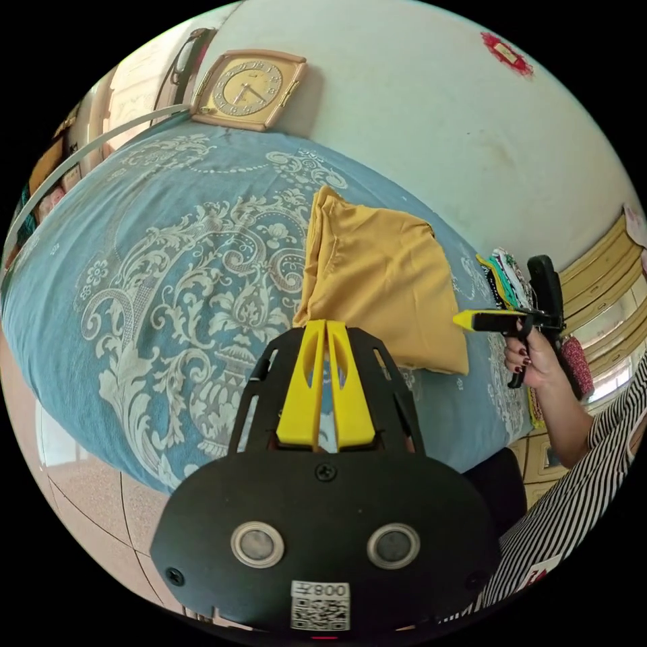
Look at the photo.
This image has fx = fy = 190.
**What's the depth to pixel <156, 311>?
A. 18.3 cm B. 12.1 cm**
A.

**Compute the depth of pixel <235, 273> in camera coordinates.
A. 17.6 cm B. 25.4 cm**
B.

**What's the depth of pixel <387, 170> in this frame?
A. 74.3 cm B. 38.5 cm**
A.

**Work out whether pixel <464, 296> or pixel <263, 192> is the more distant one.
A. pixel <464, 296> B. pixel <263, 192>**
A.

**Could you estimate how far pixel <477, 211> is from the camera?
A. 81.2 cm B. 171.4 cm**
A.

